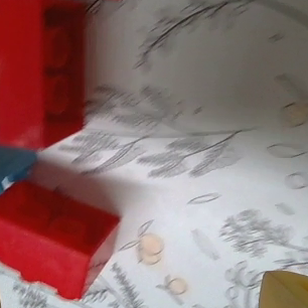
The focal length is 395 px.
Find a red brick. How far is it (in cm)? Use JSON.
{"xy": [48, 237], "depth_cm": 13.6}
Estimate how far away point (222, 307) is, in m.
0.154
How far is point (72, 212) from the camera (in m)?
0.156
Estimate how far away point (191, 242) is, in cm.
15.2
